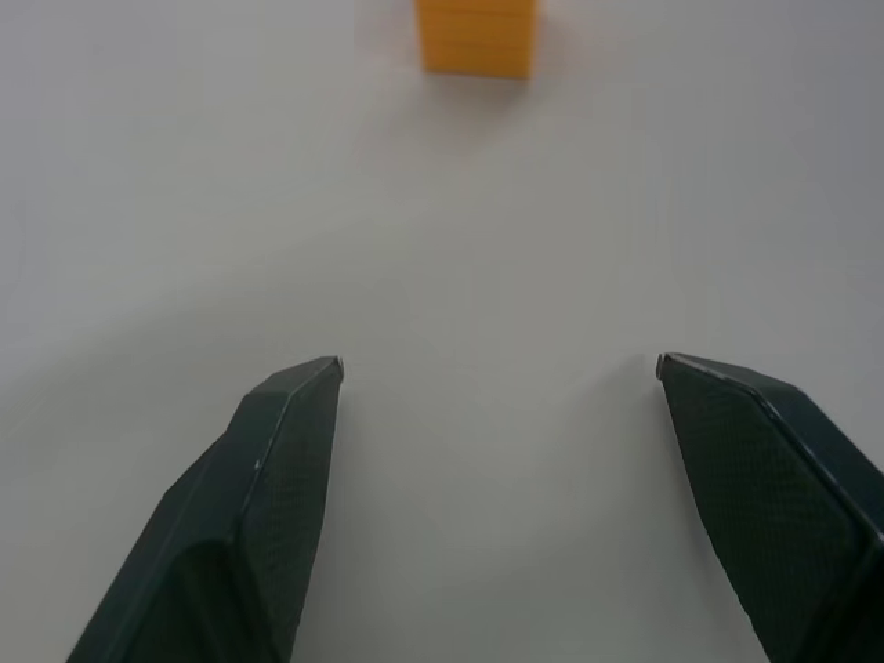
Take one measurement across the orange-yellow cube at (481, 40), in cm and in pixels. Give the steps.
Actual size ≈ 3.1 cm
Opposite edges: (419, 40), (535, 40)
Size in pixels = 535 - 419 = 116 px
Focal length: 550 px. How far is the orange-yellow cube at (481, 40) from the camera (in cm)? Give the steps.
Distance = focal length · actual size / size in pixels = 550 · 3.1 / 116 = 14.7 cm
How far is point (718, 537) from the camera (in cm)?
7.8
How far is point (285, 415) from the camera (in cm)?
7.2
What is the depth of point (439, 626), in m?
0.088
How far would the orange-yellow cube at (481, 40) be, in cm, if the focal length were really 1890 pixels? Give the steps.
Distance = focal length · actual size / size in pixels = 1890 · 3.1 / 116 = 50.5 cm
